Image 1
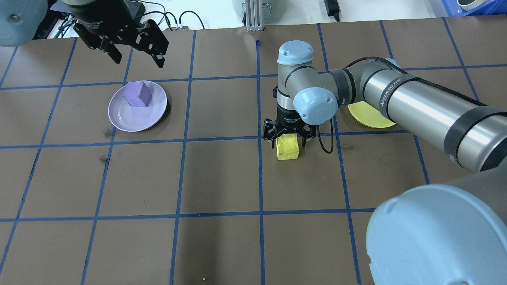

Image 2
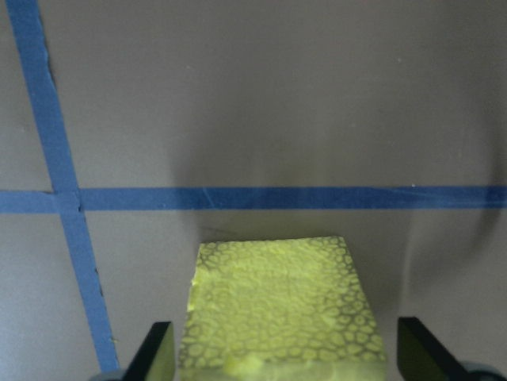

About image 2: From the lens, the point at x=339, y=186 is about 5.6 inches away.
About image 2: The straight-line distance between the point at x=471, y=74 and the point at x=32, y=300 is 8.0 inches.
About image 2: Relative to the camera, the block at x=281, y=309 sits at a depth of 4.6 inches.
